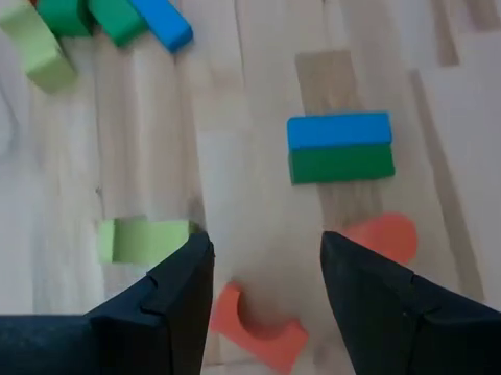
Operator: Does the blue bar at (361, 128) appear on the left or right relative to the tool tip?
Robot: right
Operator: Estimate the vertical offset, in the gripper frame, from the end-effector axis to the blue bar at (361, 128). (in centimetres) Digits only. Use signs: + is down.
Robot: -1.3
Operator: How far does the arm still need to advance before the fingertips are even with the blue bar at (361, 128)? (in centimetres) Digits only.
Robot: 15.7
